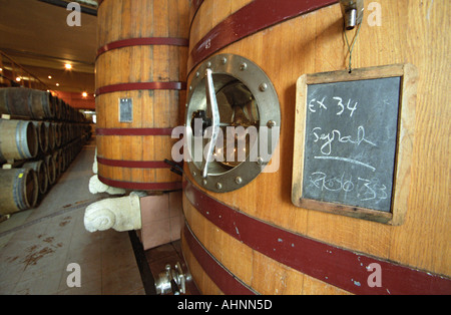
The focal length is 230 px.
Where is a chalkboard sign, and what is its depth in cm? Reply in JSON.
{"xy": [354, 141], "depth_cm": 43.4}
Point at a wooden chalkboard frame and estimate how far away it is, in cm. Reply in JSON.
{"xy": [400, 148], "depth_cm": 39.5}
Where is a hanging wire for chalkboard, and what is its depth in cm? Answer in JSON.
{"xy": [352, 46], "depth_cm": 42.9}
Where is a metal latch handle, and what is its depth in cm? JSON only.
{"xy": [213, 119], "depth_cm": 61.6}
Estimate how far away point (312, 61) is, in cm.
47.6
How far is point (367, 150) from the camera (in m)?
0.423
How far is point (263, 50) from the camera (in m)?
0.553
